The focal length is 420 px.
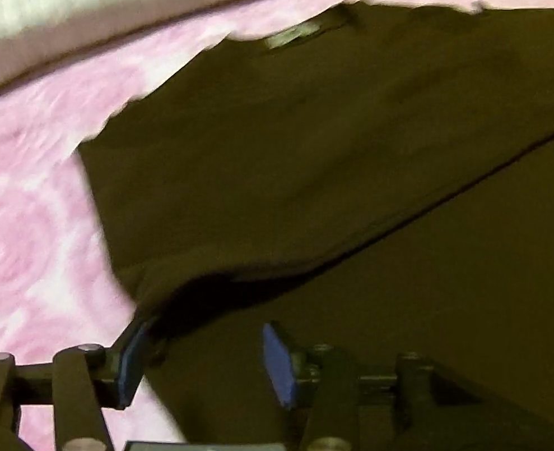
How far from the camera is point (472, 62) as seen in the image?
1.240 feet

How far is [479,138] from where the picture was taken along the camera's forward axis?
32.9 centimetres

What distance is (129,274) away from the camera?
25.7 centimetres

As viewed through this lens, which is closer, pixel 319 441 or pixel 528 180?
pixel 319 441

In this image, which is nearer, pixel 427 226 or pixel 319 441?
pixel 319 441

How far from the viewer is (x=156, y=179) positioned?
0.978 ft

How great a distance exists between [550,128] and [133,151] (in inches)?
15.31

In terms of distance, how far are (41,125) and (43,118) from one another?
1.3 cm

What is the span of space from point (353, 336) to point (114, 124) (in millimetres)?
260

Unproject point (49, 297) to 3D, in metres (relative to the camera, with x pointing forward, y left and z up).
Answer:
(0.265, 0.164, -0.052)

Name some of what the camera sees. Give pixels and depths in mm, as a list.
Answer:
- black long-sleeved shirt (328,151): 319 mm

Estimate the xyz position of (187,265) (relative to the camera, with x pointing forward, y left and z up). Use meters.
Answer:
(0.251, 0.055, -0.024)

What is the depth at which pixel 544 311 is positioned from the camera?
0.806 ft

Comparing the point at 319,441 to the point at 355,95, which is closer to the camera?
the point at 319,441

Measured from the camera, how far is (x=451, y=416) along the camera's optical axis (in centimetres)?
6.9

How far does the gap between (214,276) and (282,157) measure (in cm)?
11.2

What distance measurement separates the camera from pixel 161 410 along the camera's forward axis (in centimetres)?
22.4

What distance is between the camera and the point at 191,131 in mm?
327
